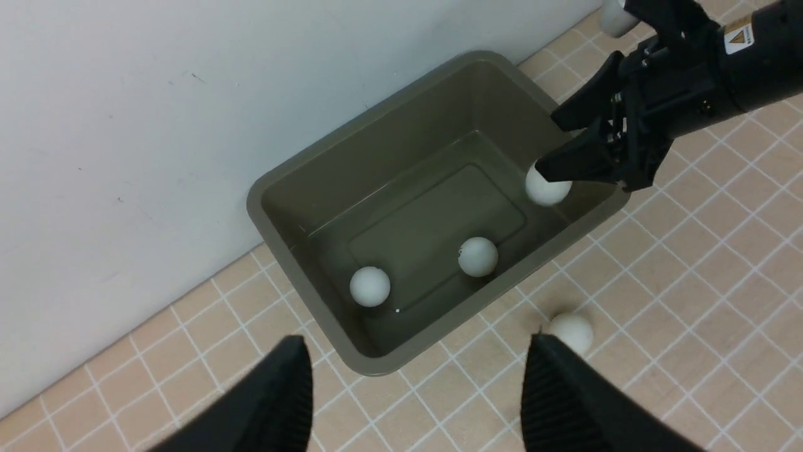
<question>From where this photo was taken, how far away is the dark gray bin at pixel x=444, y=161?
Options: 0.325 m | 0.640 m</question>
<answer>0.640 m</answer>
